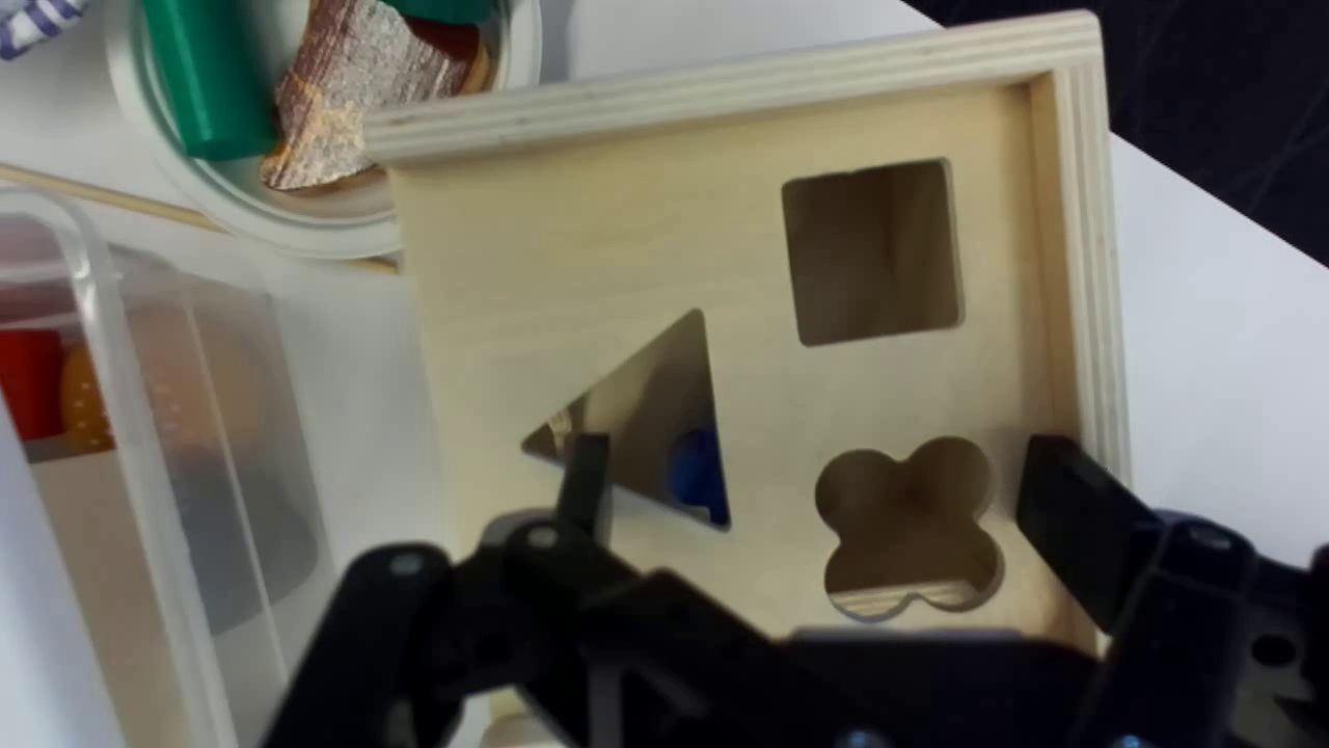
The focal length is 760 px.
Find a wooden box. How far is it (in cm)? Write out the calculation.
Position in the image: (768, 250)
Edge pixels: (437, 420), (1118, 324)
Size in pixels = √((1118 − 437)² + (420 − 324)²) = 688 px
Physical size ≈ 13.2 cm
Depth = focal length × physical size ÷ size in pixels = 760 × 13.2 ÷ 688 = 14.6 cm
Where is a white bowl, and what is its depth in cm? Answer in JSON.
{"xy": [329, 226], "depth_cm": 27.1}
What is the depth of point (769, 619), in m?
0.16
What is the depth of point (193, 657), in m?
0.19
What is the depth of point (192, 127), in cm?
25.3
